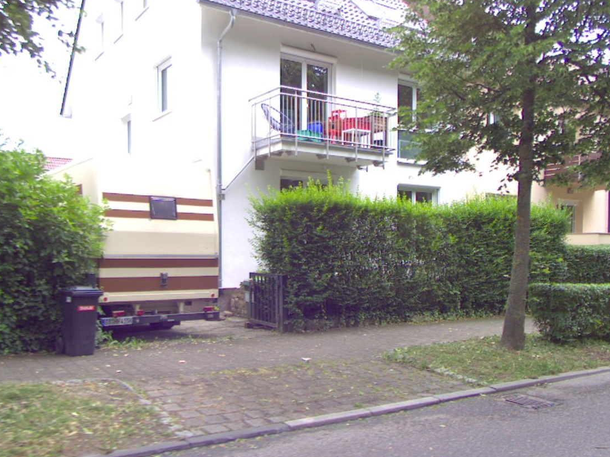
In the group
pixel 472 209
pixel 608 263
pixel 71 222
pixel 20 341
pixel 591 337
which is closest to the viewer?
pixel 20 341

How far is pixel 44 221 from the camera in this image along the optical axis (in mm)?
7482

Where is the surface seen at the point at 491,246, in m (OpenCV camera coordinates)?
(4.32, 0.44, 13.76)

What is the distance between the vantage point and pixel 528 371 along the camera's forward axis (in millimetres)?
7316

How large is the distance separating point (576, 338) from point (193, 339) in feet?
20.5

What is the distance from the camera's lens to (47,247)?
7276mm

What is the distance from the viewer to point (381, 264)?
11854 millimetres

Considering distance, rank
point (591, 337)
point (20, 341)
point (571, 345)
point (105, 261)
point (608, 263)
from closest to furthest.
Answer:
point (20, 341), point (105, 261), point (571, 345), point (591, 337), point (608, 263)

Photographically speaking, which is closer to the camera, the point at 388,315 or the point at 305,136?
the point at 388,315

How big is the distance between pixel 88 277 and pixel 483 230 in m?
9.44

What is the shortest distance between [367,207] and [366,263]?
1.09 meters

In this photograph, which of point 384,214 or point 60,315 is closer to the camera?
point 60,315

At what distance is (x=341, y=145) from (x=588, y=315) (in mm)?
6158

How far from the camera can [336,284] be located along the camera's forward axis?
11.0 meters

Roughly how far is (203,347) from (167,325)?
8.61ft

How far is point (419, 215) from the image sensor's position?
40.9 feet

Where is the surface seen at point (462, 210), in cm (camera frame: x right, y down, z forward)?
(351, -38, 1321)

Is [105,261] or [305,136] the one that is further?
[305,136]

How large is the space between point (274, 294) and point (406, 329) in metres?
2.46

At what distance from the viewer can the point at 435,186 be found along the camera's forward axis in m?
17.3

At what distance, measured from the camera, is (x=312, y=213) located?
1052 cm

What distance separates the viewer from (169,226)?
29.8 feet

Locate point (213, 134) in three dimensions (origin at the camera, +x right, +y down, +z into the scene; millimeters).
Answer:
(-2094, -2062, 12419)
